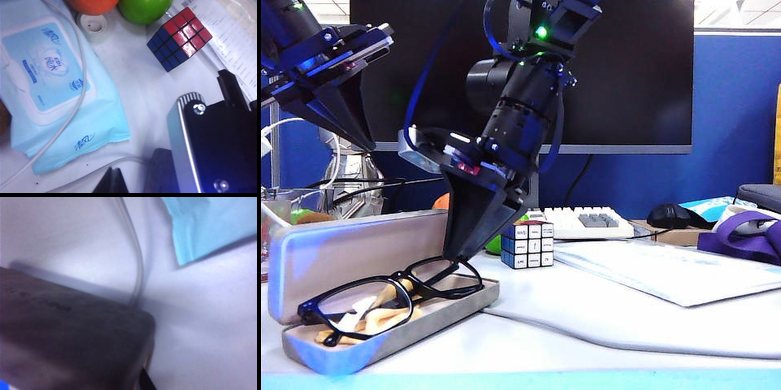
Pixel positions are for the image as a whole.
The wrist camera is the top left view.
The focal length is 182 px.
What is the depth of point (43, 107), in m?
0.195
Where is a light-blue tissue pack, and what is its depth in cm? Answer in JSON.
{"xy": [53, 92], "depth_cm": 20.0}
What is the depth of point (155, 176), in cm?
21.1
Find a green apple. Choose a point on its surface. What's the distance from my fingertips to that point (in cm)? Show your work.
Where the fingertips would meet: pixel (114, 170), depth ≈ 9.5 cm
Green apple: pixel (144, 8), depth ≈ 24.4 cm
Forward = object depth − fingertip depth = 24.4 − 9.5 = 14.9 cm
Right of the fingertips ≈ 2.6 cm
Down from the fingertips ≈ -15.6 cm
Straight-line distance = √(forward² + right² + down²) = √(14.9² + 2.6² + (-15.6)²) = 21.7 cm
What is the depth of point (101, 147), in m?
0.242
